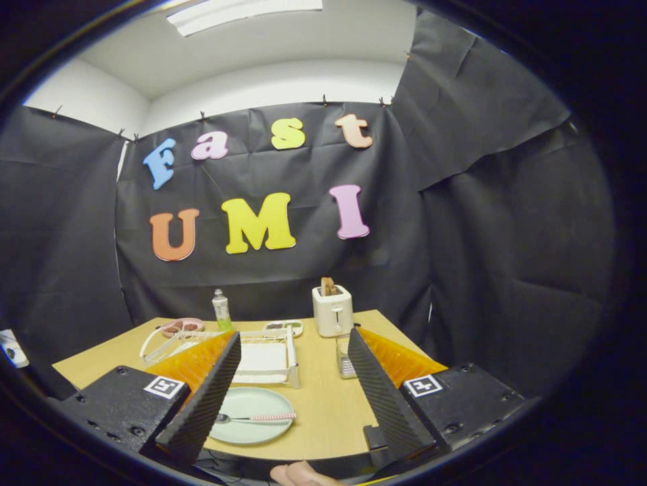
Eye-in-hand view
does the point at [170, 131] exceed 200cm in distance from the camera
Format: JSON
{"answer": false}
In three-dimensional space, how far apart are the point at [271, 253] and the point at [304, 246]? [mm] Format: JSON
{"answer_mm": 162}
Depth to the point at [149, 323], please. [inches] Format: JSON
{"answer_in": 28.6}
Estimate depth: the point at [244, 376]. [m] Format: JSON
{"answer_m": 0.390}
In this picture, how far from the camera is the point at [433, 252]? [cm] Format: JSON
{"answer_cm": 104.8}
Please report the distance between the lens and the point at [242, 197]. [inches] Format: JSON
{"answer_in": 40.5}
